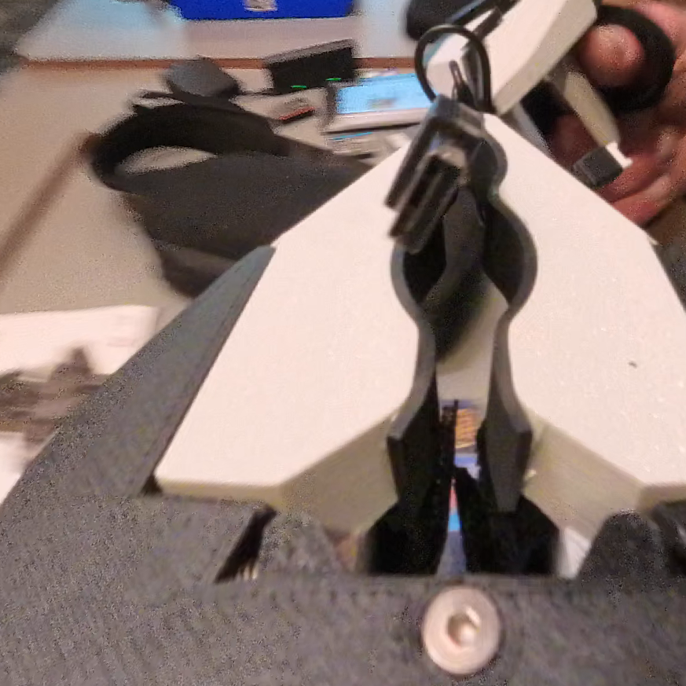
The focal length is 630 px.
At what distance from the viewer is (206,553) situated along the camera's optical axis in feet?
0.221

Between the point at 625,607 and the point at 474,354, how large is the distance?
1.889 feet

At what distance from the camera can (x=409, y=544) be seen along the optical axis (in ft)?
1.456

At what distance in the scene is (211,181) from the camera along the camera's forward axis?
0.681m

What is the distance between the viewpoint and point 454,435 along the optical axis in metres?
0.519

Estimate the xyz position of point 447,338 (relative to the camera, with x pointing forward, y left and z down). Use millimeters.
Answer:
(599, -99, -6)

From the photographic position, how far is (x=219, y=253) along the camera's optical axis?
0.638 meters

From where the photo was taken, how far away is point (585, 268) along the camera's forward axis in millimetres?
86

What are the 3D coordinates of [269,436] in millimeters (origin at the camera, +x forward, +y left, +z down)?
(75, 7, 9)

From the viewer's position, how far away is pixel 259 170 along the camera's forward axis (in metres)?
0.682

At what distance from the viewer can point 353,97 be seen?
2.770 ft

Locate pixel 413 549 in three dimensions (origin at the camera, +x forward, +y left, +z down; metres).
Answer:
(0.446, -0.050, 0.126)

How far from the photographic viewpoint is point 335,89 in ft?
2.827
